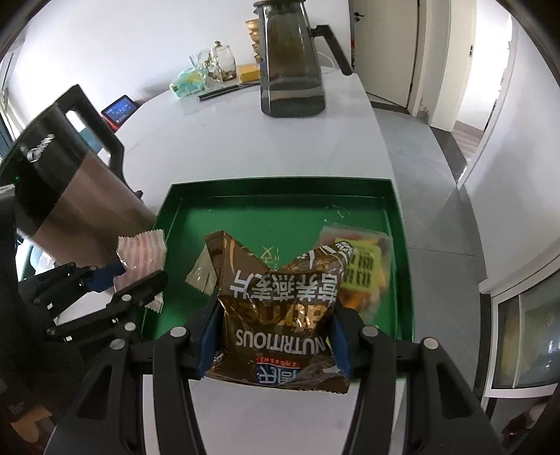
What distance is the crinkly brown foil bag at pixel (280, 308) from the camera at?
0.089 m
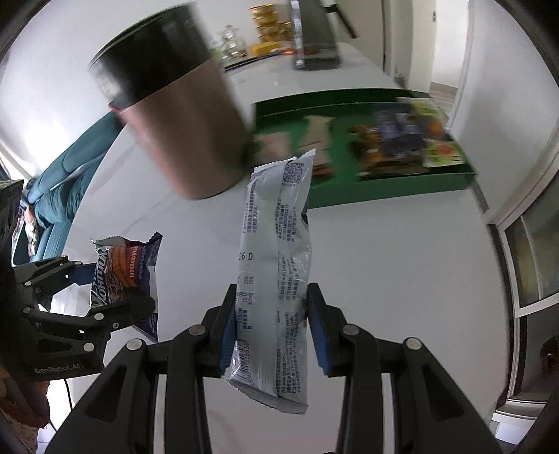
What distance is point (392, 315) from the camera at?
0.171 m
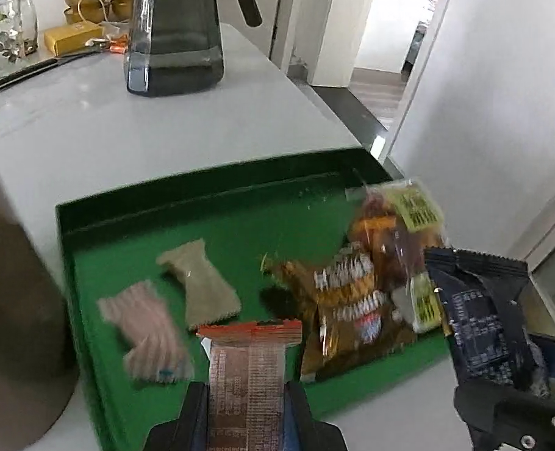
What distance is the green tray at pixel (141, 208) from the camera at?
0.304 m
